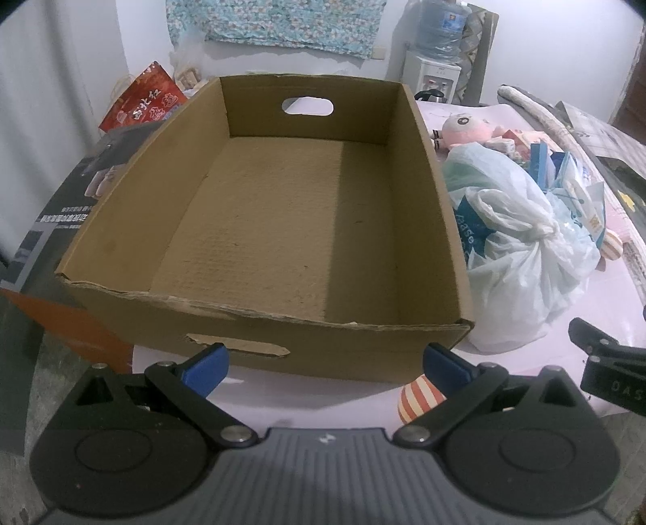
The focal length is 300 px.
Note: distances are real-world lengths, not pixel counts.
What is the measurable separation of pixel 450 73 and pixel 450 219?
66.64 inches

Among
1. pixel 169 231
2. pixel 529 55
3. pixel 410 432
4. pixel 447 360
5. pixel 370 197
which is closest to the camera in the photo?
pixel 410 432

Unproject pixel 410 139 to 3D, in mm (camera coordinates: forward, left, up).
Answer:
(295, -91, 149)

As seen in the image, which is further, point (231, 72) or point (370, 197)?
point (231, 72)

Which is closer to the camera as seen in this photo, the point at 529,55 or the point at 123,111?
the point at 123,111

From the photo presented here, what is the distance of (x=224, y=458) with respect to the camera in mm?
51

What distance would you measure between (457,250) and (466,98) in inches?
76.15

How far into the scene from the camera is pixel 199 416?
65 millimetres

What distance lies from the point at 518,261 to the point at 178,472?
0.268 m

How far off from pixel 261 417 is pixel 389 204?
275 mm

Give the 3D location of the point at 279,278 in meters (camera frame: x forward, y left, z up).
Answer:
(0.291, 0.045, -0.001)

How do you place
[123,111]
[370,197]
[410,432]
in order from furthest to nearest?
[123,111] → [370,197] → [410,432]

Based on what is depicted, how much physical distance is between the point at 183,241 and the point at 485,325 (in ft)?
1.047

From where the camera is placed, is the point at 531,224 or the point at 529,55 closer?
the point at 531,224

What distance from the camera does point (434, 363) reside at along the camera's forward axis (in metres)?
0.117

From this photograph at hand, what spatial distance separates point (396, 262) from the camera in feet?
0.999

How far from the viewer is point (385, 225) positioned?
1.100 ft

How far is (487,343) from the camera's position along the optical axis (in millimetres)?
243

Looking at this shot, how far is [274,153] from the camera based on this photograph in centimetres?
41.3

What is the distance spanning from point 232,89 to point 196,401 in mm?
450

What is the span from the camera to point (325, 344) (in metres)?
0.173

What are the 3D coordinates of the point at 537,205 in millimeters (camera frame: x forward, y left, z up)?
(223, -195, 66)

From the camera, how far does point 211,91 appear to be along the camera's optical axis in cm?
34.5
